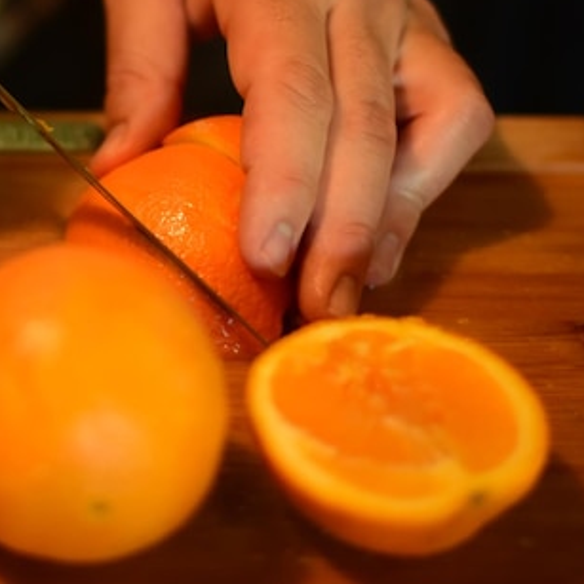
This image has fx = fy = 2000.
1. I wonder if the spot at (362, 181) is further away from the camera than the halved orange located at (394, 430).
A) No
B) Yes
B) Yes
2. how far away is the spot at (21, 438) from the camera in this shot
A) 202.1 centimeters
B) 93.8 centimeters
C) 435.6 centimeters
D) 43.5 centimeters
D) 43.5 centimeters
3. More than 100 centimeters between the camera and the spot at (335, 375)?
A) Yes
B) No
B) No
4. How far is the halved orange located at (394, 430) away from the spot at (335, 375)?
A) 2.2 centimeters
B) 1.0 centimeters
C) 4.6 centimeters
A) 2.2 centimeters
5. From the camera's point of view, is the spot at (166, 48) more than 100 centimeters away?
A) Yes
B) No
B) No
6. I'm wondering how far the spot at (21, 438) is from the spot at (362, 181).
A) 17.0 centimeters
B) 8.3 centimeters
A) 17.0 centimeters
